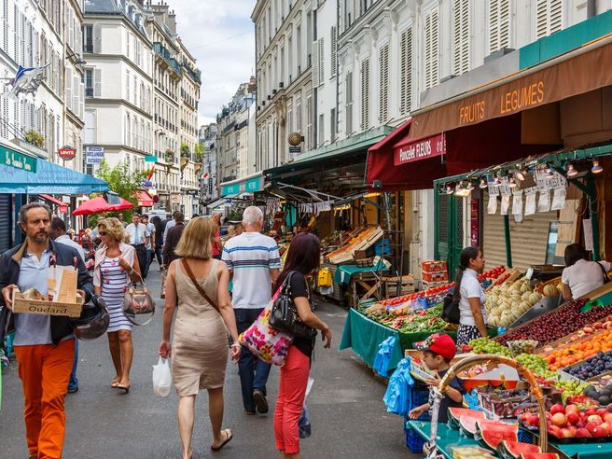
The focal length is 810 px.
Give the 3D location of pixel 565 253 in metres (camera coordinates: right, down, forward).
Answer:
(2.92, 0.27, 9.11)

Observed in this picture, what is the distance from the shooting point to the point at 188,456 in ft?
19.3

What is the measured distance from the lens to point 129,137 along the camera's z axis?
61.6 metres

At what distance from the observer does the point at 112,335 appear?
28.6 ft

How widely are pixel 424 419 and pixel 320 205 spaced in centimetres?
1285

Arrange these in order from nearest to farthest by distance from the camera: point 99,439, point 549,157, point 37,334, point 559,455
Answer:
point 559,455 < point 37,334 < point 99,439 < point 549,157

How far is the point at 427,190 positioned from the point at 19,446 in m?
13.0

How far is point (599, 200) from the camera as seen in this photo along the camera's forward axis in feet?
32.4

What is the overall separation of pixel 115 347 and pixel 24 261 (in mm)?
3161

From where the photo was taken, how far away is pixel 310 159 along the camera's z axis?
1810 cm

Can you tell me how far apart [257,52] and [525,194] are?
145 feet

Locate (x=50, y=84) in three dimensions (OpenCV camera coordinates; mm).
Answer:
(-10861, -6175, 34766)

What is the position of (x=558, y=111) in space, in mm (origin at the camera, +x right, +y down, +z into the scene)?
(3237, -1513, 10430)

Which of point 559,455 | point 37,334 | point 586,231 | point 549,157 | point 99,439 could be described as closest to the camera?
point 559,455

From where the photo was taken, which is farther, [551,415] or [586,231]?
[586,231]

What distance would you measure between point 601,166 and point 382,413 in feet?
11.6

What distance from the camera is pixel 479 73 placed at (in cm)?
842

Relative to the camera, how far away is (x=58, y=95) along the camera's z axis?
36452 millimetres

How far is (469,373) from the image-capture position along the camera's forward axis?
5.77 metres

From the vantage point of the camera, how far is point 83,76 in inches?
2016

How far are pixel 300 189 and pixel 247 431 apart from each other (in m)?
13.6

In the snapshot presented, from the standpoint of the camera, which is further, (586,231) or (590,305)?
(586,231)

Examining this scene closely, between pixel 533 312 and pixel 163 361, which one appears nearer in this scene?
pixel 163 361
